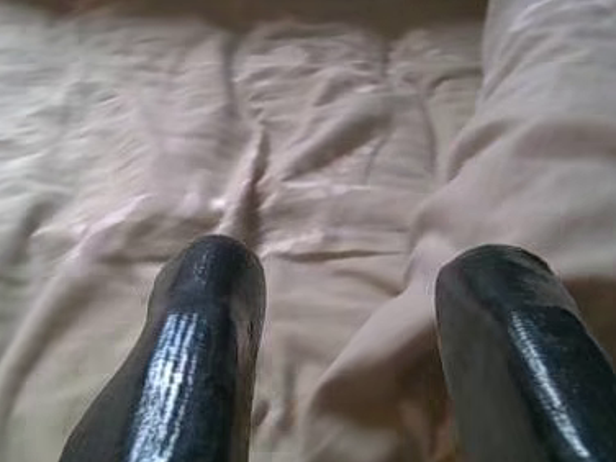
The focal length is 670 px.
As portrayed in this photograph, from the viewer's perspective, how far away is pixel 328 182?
45.9cm

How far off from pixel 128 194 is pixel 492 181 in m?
0.24

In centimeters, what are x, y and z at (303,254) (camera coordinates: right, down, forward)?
(-0.2, 1.5, 40.9)

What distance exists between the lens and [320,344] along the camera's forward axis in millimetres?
360

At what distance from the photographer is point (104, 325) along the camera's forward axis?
360 millimetres

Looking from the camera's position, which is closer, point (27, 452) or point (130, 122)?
point (27, 452)

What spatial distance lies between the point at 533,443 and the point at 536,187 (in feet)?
0.79

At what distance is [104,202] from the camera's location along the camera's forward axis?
43.0 centimetres

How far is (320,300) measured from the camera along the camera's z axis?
1.254 feet

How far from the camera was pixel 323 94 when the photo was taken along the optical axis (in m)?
0.54

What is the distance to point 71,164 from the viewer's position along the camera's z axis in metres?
0.46

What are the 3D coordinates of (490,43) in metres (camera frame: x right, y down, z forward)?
(0.152, -0.155, 0.542)

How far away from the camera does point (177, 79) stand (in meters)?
0.55

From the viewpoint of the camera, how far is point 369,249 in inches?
16.21

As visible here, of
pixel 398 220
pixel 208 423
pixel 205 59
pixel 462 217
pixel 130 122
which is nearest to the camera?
pixel 208 423

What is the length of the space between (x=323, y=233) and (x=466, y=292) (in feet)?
1.08

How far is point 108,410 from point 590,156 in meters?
0.28

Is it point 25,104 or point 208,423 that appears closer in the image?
point 208,423

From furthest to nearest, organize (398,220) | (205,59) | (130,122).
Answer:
(205,59), (130,122), (398,220)

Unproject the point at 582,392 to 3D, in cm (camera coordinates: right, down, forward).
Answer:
(2.7, 1.6, 6.4)

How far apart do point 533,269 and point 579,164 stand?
22.6 centimetres

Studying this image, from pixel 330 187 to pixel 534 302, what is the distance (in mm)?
378
